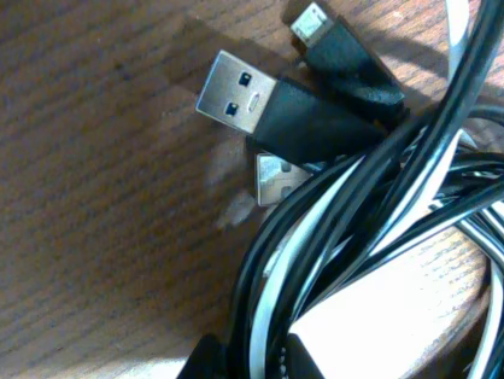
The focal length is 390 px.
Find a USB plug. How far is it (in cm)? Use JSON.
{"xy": [299, 127], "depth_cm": 8.4}
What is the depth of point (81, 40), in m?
0.08
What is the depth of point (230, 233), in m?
0.09
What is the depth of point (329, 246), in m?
0.08
